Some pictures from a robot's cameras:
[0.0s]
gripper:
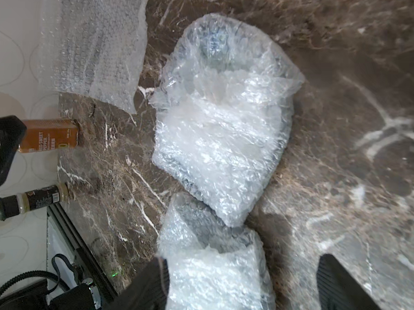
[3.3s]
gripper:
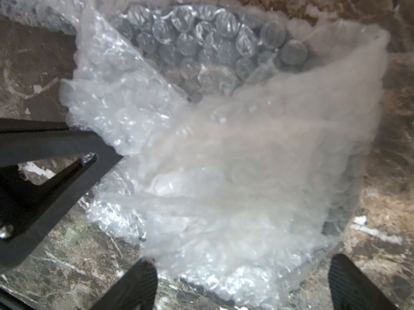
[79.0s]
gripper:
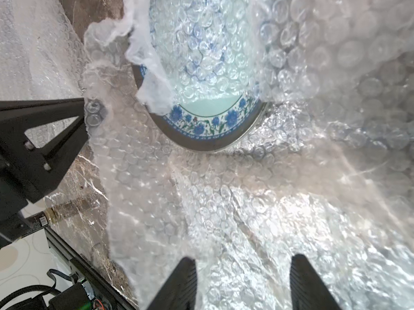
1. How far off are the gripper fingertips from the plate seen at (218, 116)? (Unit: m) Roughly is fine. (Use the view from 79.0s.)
0.11
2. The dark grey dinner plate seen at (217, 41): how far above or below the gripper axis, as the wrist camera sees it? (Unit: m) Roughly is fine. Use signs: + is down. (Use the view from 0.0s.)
-0.07
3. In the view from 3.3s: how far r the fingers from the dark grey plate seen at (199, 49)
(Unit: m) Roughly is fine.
0.09
